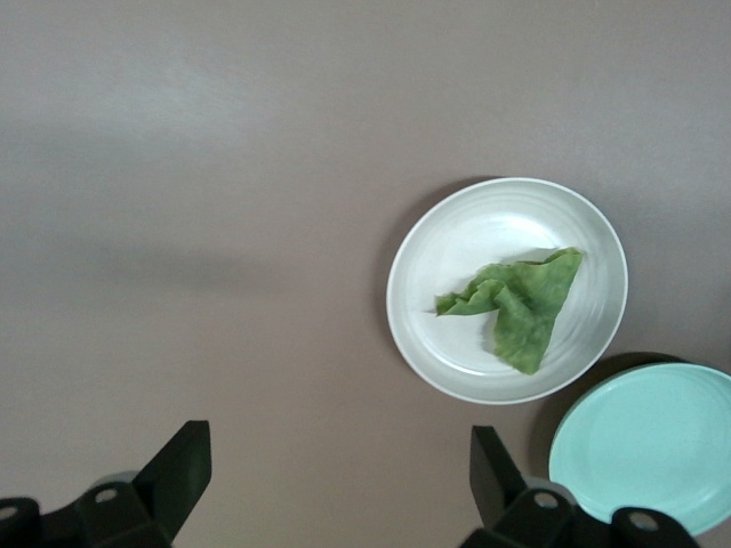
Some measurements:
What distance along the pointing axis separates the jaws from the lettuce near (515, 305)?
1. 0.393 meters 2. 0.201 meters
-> 2. 0.201 meters
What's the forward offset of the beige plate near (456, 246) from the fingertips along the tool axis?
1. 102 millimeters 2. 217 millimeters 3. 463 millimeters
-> 2. 217 millimeters
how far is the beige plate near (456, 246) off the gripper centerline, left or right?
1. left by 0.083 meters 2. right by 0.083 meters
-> 2. right by 0.083 meters
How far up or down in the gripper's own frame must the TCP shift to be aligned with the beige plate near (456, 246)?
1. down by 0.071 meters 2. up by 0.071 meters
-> 2. up by 0.071 meters
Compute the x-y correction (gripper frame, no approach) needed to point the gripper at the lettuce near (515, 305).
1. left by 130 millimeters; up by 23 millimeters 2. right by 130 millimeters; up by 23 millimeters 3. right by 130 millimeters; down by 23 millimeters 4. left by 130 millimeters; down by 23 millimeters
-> 2. right by 130 millimeters; up by 23 millimeters
